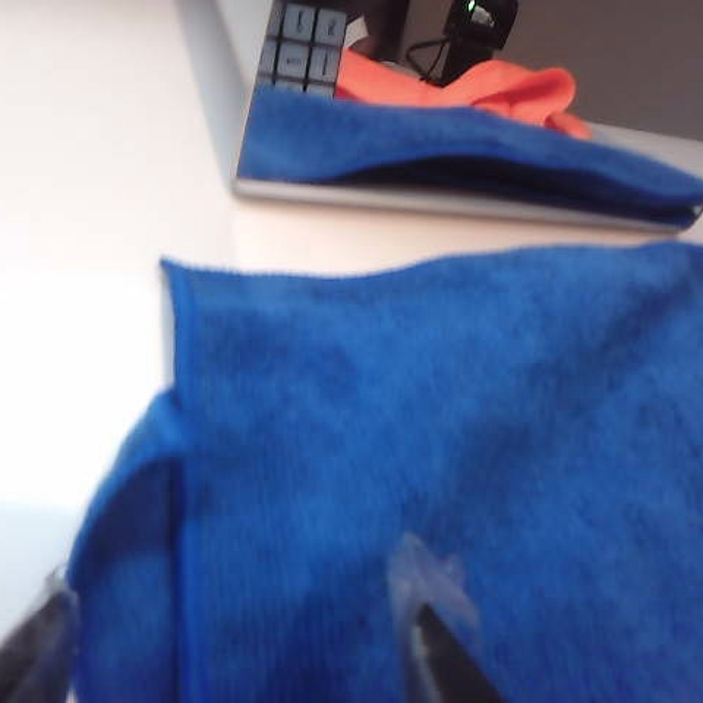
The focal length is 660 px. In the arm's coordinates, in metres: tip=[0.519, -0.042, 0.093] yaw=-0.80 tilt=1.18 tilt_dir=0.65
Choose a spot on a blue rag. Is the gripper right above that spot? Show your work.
Blue rag: at (302, 138)
Going straight down, the gripper lands at: (194, 669)
Offset right in the image: about 0.013 m
Offset up in the image: about 0.144 m
Image right, in the arm's axes = (cos(yaw), sin(yaw)) = (cos(-0.80), sin(-0.80)) = (0.697, -0.717)
Image up, in the arm's axes = (-sin(yaw), cos(yaw)) = (0.717, 0.697)
Move = offset right * image right + offset up * image up = 0.013 * (0.697, -0.717) + 0.144 * (0.717, 0.697) = (0.112, 0.091) m
New position = tip + move = (0.519, -0.042) + (0.112, 0.091) = (0.631, 0.049) m
Length of the move = sqrt(0.112^2 + 0.091^2) = 0.144 m
Lined up (within 0.02 m)? 0.144 >= 0.02, so no
